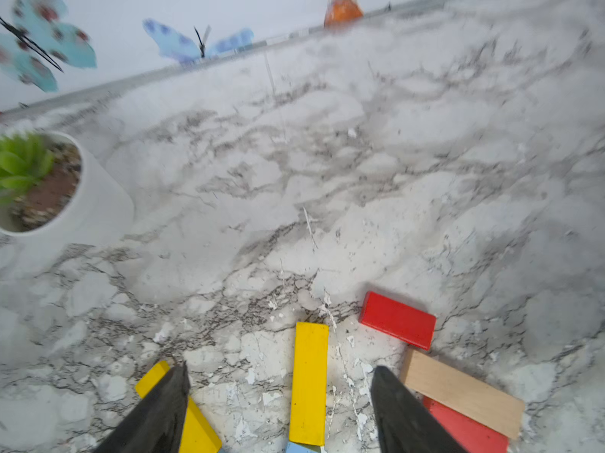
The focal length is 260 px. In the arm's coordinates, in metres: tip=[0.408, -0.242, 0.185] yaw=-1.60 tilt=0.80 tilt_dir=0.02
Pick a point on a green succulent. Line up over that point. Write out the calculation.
Green succulent: pixel (15, 158)
Where the gripper would land: (282, 344)
Offset right in the image ≈ -0.202 m
Offset up in the image ≈ 0.131 m
Image right, in the arm's axes = (cos(yaw), sin(yaw)) = (cos(-1.60), sin(-1.60)) = (-0.029, -1.000)
Image up, in the arm's axes = (-sin(yaw), cos(yaw)) = (1.000, -0.029)
Move = offset right × image right + offset up × image up = -0.202 × (-0.029, -1.000) + 0.131 × (1.000, -0.029) = (0.137, 0.198) m
Target = tip + move = (0.408, -0.242) + (0.137, 0.198) = (0.545, -0.044) m
Length of the move = √(0.137² + 0.198²) = 0.241 m
Lined up to begin with (within 0.02 m)? 0.241 ≥ 0.02, so no
